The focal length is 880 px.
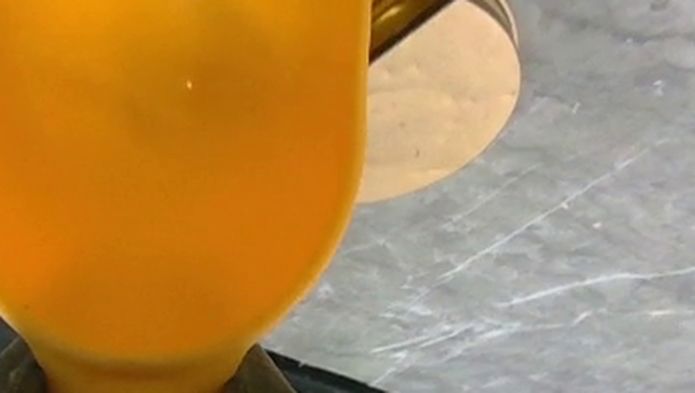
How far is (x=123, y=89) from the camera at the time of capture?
10.1 centimetres

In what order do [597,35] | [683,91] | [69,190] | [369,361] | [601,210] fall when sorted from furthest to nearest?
[369,361] → [601,210] → [683,91] → [597,35] → [69,190]

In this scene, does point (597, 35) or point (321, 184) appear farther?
point (597, 35)

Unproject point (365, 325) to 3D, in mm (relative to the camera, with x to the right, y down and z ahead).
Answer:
(6, 50, 348)

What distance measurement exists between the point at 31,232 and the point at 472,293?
250 mm

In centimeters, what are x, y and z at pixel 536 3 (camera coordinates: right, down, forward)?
(4.4, -4.6, 22.5)

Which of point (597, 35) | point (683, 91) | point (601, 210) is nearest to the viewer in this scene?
point (597, 35)

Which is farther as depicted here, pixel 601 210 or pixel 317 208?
pixel 601 210

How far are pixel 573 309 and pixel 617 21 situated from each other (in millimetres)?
149

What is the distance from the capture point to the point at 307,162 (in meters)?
0.110

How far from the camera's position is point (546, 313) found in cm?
35.4

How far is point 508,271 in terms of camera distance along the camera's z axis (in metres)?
0.326

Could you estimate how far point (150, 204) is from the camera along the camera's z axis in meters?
0.104

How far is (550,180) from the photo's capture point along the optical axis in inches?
11.21

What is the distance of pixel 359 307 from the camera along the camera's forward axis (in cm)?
33.6

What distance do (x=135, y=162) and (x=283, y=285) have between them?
24 mm

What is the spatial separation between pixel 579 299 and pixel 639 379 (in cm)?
8.9

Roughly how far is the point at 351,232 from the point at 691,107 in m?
0.105

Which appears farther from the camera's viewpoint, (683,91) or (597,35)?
(683,91)

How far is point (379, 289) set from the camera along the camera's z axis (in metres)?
0.328

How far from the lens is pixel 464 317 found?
0.352 m

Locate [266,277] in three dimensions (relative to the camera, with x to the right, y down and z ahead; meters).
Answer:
(-0.010, 0.010, 0.109)
